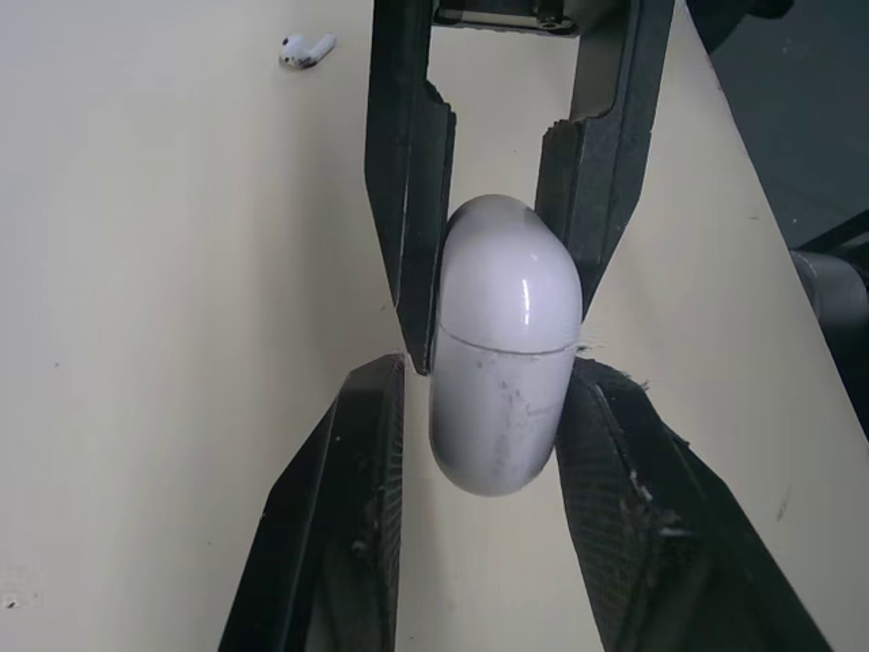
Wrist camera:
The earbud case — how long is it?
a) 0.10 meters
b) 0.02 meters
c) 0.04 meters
c
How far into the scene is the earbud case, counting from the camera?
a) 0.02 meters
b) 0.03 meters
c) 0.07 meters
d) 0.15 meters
c
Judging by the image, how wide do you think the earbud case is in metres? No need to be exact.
0.02 meters
